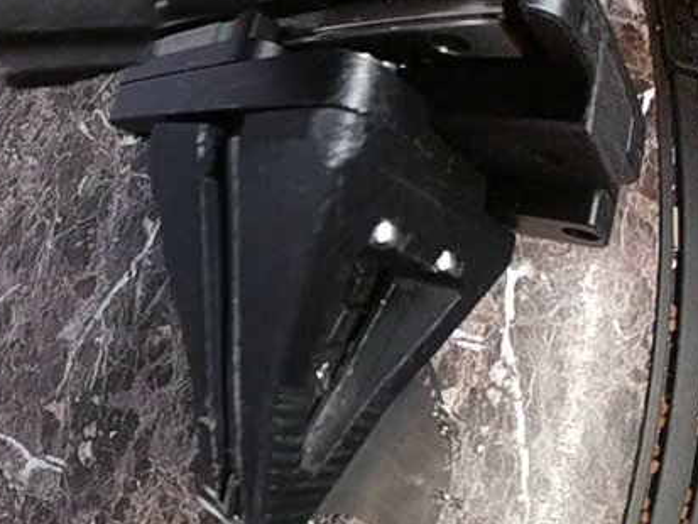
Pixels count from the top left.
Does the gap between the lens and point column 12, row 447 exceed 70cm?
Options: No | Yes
No
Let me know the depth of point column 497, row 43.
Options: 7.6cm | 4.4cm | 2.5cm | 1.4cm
7.6cm
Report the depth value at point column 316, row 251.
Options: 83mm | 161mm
83mm
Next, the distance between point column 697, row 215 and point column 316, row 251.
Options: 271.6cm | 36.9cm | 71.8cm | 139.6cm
36.9cm
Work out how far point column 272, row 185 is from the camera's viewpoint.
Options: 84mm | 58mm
84mm
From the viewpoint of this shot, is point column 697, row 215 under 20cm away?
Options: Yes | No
No
